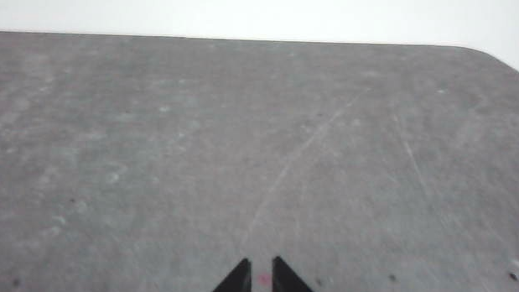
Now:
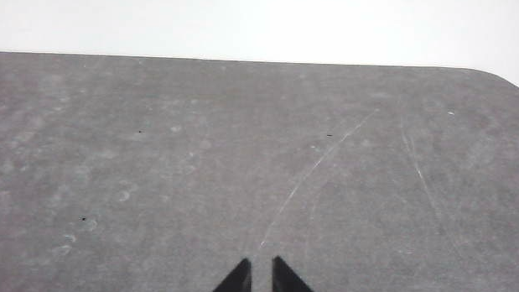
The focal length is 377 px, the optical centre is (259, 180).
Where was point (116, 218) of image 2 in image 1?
[106, 200]
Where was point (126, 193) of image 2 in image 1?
[115, 174]
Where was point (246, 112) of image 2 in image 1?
[235, 92]
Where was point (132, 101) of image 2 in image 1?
[118, 80]
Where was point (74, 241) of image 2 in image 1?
[63, 223]
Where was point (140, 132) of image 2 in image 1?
[128, 112]
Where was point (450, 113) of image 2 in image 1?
[441, 92]
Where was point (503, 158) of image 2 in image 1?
[492, 136]
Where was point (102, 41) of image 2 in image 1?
[87, 18]
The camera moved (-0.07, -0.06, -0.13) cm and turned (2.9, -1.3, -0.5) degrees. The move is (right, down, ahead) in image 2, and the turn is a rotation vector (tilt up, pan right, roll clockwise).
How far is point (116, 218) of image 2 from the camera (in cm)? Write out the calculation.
Same point in image 1: (106, 200)
Lens distortion: small
Without the rotation = (106, 200) rotated by (-2.9, 1.3, 0.5) degrees = (115, 218)
Shift in x = 115 - 116 = -1 px, too small to triangulate
Depth by eye ≈ 31.6 cm
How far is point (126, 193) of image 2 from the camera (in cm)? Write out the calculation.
Same point in image 1: (115, 174)
Lens distortion: small
Without the rotation = (115, 174) rotated by (-2.9, 1.3, 0.5) degrees = (125, 192)
Shift in x = 125 - 126 = -1 px, too small to triangulate
Depth by eye ≈ 34.6 cm
